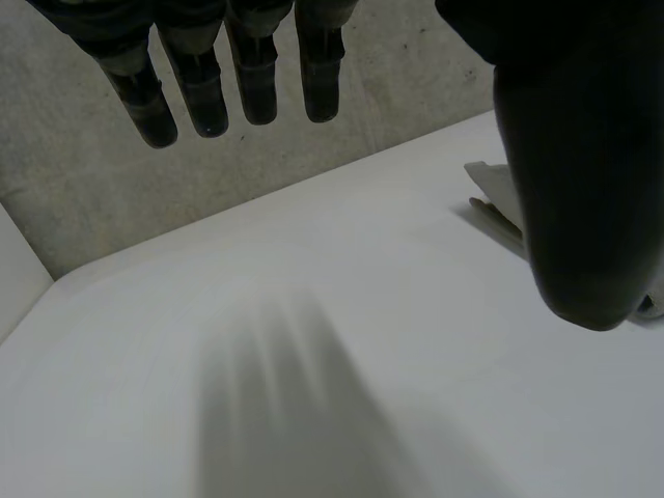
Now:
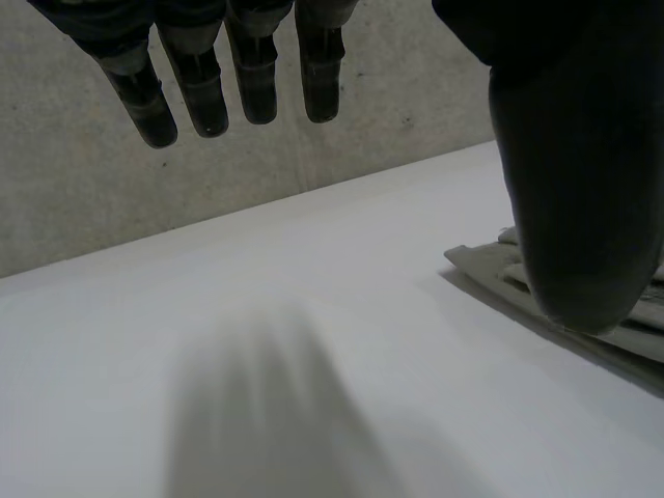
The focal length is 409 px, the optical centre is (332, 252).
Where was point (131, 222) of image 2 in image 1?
[215, 195]
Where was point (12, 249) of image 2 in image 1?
[115, 228]
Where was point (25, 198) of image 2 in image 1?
[122, 180]
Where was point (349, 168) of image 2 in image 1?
[412, 127]
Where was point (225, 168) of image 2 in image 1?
[297, 136]
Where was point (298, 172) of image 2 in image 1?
[364, 135]
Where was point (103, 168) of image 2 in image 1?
[187, 146]
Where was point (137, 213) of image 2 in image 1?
[220, 186]
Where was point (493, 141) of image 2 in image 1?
hidden
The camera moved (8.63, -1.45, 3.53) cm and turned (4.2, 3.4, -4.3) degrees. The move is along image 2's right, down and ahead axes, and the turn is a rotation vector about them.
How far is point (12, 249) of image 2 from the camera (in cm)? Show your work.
Match in image 1: (115, 228)
Lens distortion: small
With the camera's turn undone = (115, 228) rotated by (-4.2, -3.4, 4.3) degrees = (85, 240)
Shift in x = 85 − 12 = 73 px
Pixels from centre = 85 − 332 = -247 px
Depth = (focal length × move right − pixels from centre × move ahead) / shift = (409 × 8.63 − (-247) × 3.53) / 73 = (3529.67 − (-871.91)) / 73 = 4401.58 / 73 = 60.3 cm
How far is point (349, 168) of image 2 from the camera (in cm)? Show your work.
Match in image 1: (412, 127)
Lens distortion: small
With the camera's turn undone = (412, 127) rotated by (-4.2, -3.4, 4.3) degrees = (394, 165)
Shift in x = 394 − 349 = 45 px
Pixels from centre = 394 − 332 = 62 px
Depth = (focal length × move right − pixels from centre × move ahead) / shift = (409 × 8.63 − 62 × 3.53) / 45 = (3529.67 − 218.86) / 45 = 3310.81 / 45 = 73.6 cm
